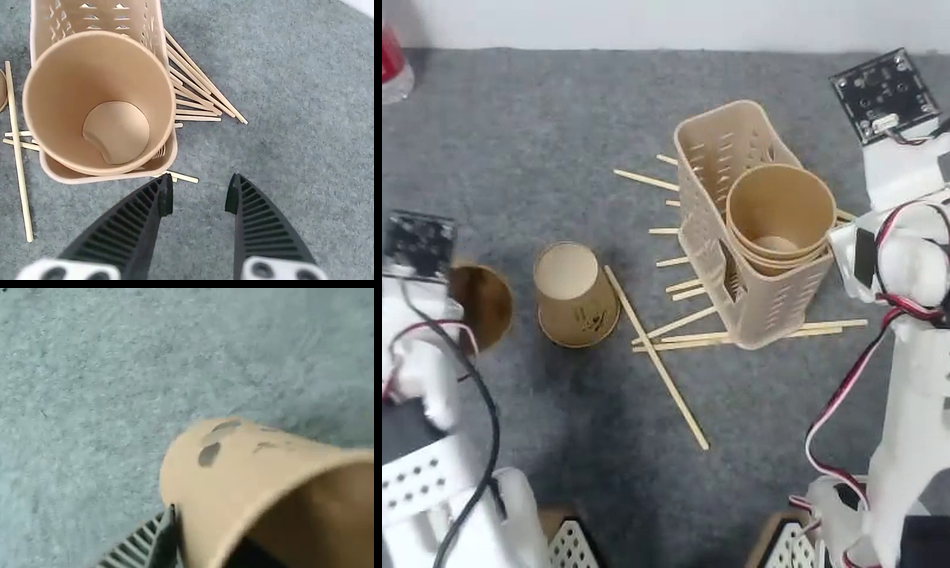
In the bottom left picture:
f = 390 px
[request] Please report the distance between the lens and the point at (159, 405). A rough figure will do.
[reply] The estimated depth of the point at (159, 405) from the camera is 0.27 m.
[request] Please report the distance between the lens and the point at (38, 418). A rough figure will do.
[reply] The estimated depth of the point at (38, 418) from the camera is 0.29 m.
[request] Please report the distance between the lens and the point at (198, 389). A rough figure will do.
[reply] The estimated depth of the point at (198, 389) from the camera is 0.26 m.
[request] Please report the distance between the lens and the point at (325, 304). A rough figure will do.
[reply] The estimated depth of the point at (325, 304) from the camera is 0.25 m.
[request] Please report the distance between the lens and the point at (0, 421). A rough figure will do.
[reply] The estimated depth of the point at (0, 421) from the camera is 0.30 m.
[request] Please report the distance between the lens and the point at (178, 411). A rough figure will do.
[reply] The estimated depth of the point at (178, 411) from the camera is 0.26 m.
